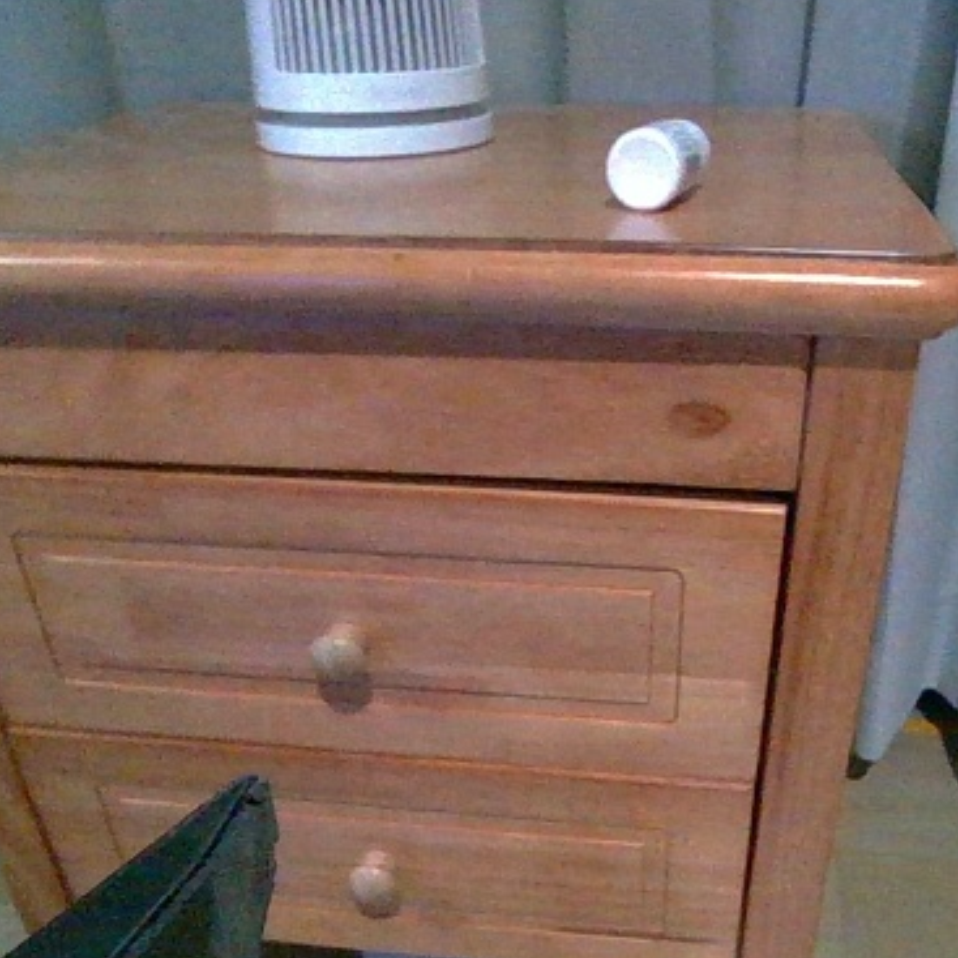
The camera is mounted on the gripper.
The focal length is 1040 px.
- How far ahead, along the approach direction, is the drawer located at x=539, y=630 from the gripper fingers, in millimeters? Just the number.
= 302
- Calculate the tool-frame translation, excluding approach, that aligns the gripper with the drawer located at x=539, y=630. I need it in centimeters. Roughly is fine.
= 4 to the left, 17 down
